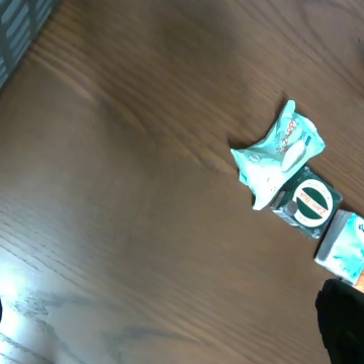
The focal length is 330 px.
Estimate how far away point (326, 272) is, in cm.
41.7
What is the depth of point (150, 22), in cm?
36.4
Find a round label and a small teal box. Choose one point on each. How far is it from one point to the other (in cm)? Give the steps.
Round label: pixel (311, 203), depth ≈ 38.4 cm
Small teal box: pixel (348, 246), depth ≈ 38.8 cm
Gap in the image plane ≈ 6.9 cm
Depth gap = 38.8 - 38.4 = 0.4 cm
Distance = sqrt(gap in the image plane^2 + depth gap^2) = sqrt(6.9^2 + 0.4^2) = 6.9 cm
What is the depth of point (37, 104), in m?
0.336
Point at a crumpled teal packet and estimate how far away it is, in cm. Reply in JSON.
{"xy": [277, 155], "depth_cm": 36.8}
